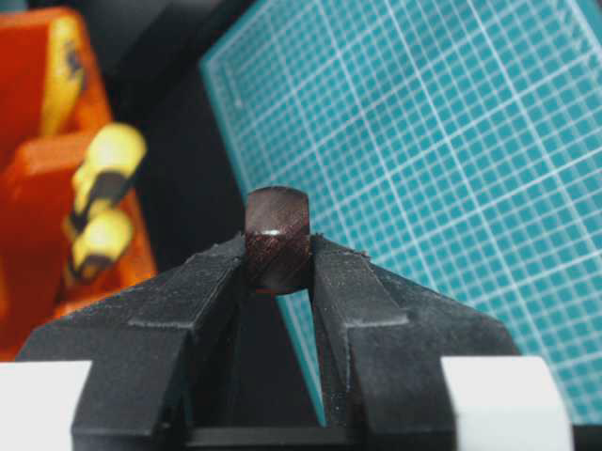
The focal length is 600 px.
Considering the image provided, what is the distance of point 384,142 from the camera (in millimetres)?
425

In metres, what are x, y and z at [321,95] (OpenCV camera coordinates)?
(0.024, -0.099, 0.466)

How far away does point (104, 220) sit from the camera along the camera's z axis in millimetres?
337

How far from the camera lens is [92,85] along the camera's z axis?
416 millimetres

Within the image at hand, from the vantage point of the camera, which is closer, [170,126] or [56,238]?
[56,238]

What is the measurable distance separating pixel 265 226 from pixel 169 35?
0.495 m

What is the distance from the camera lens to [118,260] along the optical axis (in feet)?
1.122

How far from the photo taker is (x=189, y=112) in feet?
1.895

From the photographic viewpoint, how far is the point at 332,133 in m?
0.457

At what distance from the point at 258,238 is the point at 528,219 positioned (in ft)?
0.877

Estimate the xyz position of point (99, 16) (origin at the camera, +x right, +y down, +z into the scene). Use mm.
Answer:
(-206, -223, 646)

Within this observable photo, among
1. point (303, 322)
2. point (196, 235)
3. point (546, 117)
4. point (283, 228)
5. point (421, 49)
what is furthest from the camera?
point (196, 235)

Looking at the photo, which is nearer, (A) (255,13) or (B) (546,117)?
(B) (546,117)

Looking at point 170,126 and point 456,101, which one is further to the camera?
point 170,126

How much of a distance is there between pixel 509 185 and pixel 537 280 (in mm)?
59

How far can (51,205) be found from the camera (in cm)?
42.2

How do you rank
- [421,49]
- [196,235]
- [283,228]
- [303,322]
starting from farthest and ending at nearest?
[196,235] > [303,322] > [421,49] > [283,228]

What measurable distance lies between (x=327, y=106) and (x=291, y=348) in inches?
7.68

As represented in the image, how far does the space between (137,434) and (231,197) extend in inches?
18.78

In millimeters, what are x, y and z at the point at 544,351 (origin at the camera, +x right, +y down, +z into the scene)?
(148, 76, 347)

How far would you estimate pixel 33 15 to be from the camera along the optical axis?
1.334 ft

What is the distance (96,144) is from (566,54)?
266 millimetres

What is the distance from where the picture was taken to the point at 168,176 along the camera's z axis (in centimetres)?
60.1
